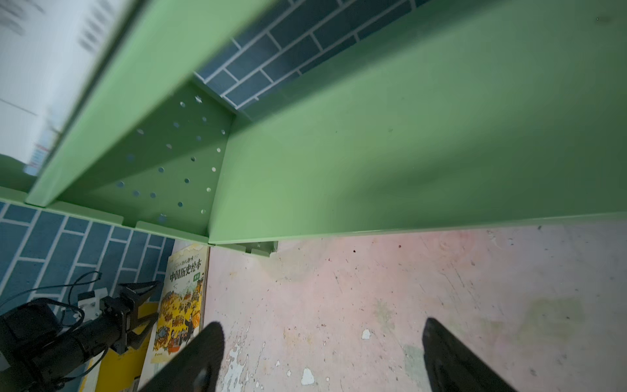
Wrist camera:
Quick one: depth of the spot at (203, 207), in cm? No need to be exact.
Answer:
29 cm.
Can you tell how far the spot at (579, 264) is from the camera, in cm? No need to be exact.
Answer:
19 cm.
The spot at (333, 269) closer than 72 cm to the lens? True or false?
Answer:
True.
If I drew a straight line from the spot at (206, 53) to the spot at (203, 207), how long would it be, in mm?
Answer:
280 mm.
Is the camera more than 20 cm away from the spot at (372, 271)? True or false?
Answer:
True.
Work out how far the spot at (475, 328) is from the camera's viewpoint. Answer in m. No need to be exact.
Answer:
0.21 m.
